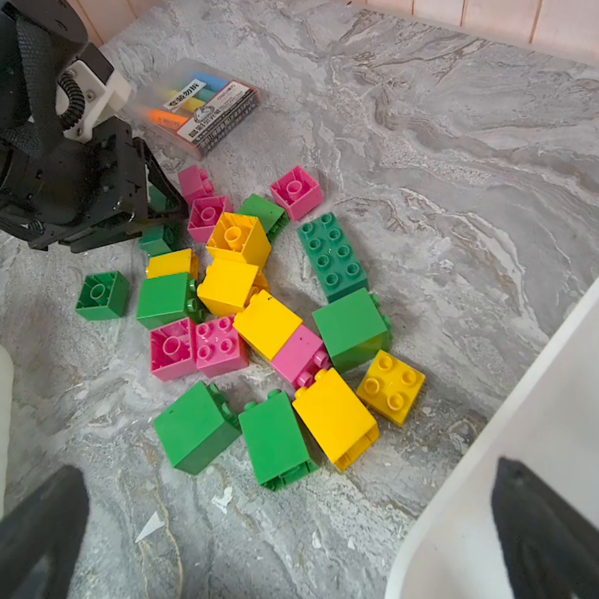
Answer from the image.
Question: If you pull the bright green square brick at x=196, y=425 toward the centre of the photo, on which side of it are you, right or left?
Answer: right

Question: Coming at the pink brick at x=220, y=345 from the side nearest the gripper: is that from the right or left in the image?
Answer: right

